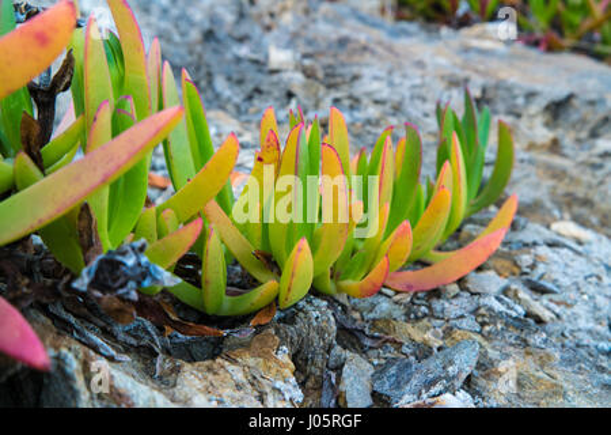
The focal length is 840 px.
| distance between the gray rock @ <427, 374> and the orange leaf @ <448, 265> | 7.5 centimeters. |
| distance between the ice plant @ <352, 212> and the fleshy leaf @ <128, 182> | 11.8 centimeters. |
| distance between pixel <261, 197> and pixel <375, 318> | 11.2 centimeters. |
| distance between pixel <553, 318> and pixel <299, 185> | 20.8 centimeters. |
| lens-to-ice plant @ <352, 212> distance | 45.0 centimeters. |
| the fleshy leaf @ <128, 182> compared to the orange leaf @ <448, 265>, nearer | The fleshy leaf. |
